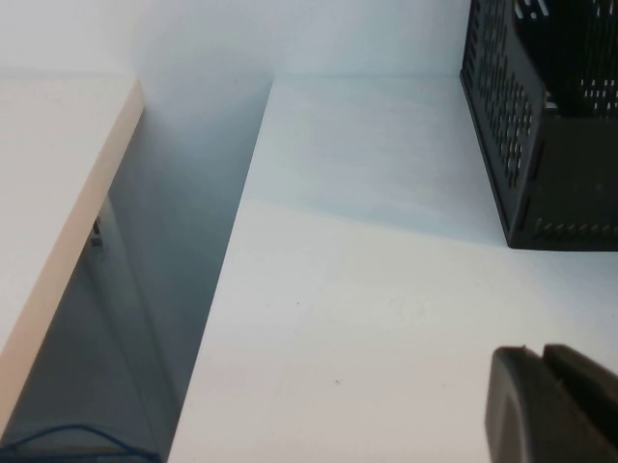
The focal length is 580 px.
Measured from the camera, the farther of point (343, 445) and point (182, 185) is point (182, 185).
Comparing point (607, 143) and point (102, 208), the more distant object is point (102, 208).
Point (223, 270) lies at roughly 0.385 meters from the camera.
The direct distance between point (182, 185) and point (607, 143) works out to 0.486 meters.
